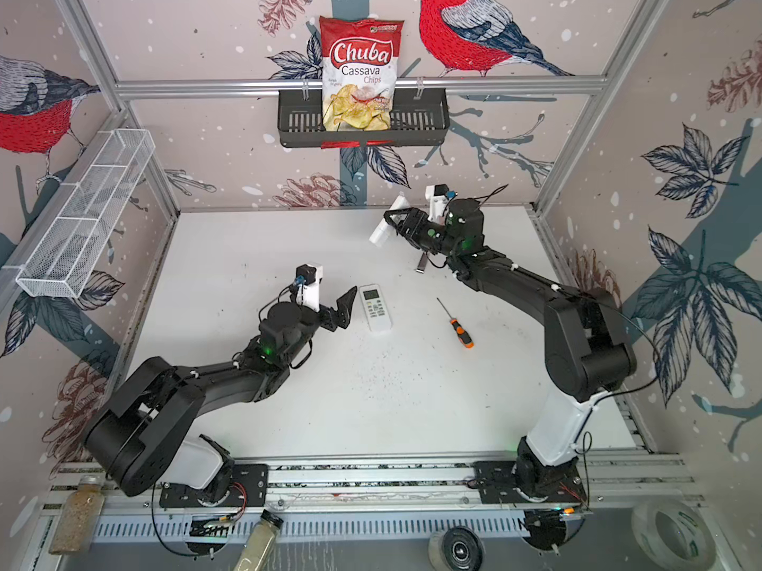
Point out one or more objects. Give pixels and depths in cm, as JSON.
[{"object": "orange black screwdriver", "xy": [464, 338], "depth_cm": 92.3}, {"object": "black wire basket shelf", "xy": [421, 117], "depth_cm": 96.5}, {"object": "white mesh wire tray", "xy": [60, 266], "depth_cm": 70.9}, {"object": "red cassava chips bag", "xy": [360, 58], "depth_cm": 84.3}]
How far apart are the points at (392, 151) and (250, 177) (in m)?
0.440
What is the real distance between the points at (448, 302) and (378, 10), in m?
0.720
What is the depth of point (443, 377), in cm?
88.9
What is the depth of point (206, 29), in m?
0.878
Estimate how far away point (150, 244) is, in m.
1.175
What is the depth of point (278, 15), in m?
0.858
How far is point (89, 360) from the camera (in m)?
0.871
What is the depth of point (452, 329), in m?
0.953
